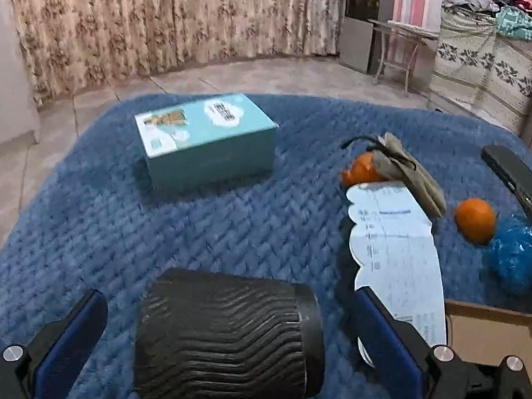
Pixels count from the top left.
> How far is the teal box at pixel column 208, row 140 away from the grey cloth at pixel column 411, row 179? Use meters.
About 0.164 m apart.
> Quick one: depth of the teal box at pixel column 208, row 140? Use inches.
It's roughly 9.0 in from the lens.
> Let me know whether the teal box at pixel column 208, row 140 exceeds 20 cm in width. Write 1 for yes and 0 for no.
0
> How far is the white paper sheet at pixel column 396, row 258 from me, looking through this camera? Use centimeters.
Its depth is about 15.7 cm.
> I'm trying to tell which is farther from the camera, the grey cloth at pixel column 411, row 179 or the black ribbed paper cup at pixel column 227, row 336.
The grey cloth is more distant.
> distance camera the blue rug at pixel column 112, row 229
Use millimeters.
It's roughly 216 mm from the lens.
